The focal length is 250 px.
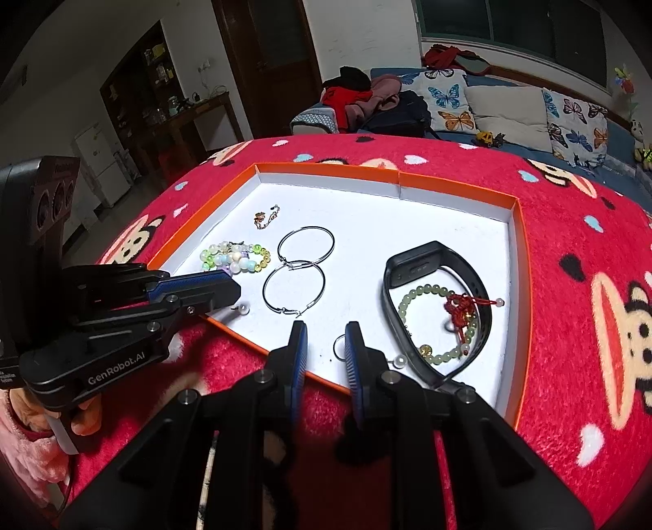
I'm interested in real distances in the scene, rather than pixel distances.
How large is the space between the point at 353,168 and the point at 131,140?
4556 millimetres

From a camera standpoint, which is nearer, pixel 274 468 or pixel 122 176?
pixel 274 468

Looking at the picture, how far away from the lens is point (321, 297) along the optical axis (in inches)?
6.88

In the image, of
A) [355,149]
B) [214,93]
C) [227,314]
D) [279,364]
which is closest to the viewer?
[279,364]

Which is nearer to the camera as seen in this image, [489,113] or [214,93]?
[489,113]

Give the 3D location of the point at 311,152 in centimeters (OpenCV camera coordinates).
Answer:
(-2.4, -17.8, 36.5)

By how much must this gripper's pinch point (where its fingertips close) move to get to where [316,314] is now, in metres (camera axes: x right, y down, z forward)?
(-0.009, -0.004, 0.037)

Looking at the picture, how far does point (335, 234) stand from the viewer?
0.216 metres

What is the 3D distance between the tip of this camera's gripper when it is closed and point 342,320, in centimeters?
3.2

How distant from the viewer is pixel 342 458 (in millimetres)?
103

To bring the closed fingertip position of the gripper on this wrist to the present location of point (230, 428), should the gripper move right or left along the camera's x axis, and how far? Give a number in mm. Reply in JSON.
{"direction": "left", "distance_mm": 28}

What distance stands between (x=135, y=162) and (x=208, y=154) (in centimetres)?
202.0

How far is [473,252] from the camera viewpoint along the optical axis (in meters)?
0.174

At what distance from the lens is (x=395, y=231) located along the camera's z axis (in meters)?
0.205

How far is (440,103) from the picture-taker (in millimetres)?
1174

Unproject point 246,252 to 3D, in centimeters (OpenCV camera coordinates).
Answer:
(-7.1, -1.2, 21.1)

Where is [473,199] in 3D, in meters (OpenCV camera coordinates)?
(0.132, -0.060, 0.192)

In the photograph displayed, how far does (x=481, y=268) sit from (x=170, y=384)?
0.822 feet

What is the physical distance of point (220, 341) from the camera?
0.540 feet

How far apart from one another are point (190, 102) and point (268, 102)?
0.800m

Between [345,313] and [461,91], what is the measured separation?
166.3 centimetres

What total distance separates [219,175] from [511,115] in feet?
5.402

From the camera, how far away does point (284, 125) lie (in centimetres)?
218.8

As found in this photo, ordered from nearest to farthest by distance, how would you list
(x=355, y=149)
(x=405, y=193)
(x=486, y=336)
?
1. (x=486, y=336)
2. (x=405, y=193)
3. (x=355, y=149)

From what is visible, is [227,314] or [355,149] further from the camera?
[355,149]

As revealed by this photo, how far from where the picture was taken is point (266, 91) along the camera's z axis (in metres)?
1.955

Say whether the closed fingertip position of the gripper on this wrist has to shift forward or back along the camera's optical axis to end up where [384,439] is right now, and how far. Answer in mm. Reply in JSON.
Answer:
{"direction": "back", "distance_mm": 22}
